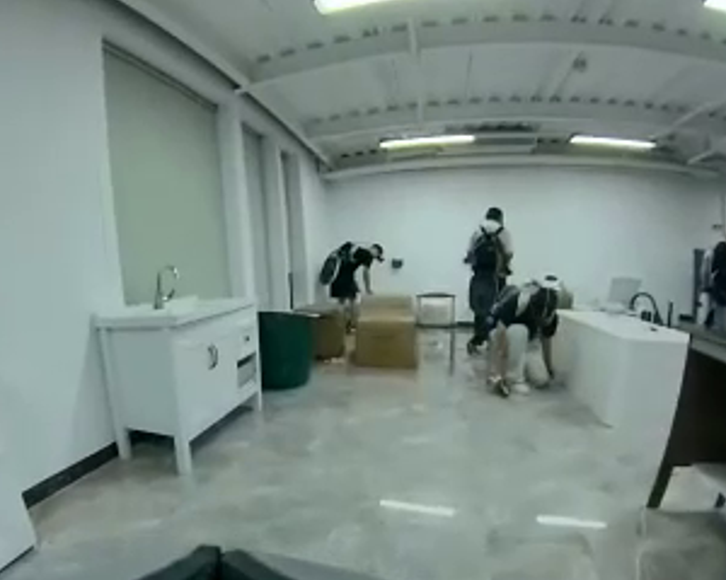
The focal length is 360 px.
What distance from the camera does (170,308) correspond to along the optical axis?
1.908 m

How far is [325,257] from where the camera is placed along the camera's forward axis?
5696 millimetres

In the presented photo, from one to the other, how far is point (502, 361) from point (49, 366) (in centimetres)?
312.8

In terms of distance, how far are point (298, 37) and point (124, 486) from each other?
347.2 centimetres

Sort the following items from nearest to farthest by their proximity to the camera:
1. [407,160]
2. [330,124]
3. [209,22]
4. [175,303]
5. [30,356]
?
1. [30,356]
2. [175,303]
3. [209,22]
4. [330,124]
5. [407,160]

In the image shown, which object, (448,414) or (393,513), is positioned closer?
(393,513)

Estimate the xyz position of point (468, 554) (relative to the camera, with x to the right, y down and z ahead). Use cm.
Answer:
(44.1, 89.7, 115.4)

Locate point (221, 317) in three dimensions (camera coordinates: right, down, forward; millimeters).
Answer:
(-757, 138, 1897)

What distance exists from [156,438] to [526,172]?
567.9 centimetres

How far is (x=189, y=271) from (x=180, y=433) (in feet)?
4.766

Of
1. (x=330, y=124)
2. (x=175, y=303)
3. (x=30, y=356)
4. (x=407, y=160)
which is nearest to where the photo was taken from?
(x=30, y=356)

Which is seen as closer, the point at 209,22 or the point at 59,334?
the point at 59,334

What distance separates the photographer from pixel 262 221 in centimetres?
401.1

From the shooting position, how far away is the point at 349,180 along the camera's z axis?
19.009ft

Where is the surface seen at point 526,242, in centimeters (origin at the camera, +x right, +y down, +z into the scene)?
(231.9, -69.1, 547.6)

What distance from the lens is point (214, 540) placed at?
1.063 meters

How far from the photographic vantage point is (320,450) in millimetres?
1868

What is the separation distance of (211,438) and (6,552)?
50.93 inches

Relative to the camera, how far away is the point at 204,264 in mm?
2797

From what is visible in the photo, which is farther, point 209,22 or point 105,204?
point 209,22

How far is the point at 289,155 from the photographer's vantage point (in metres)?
4.695

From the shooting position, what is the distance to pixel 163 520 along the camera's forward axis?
110.6cm

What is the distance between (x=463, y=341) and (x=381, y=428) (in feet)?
9.789
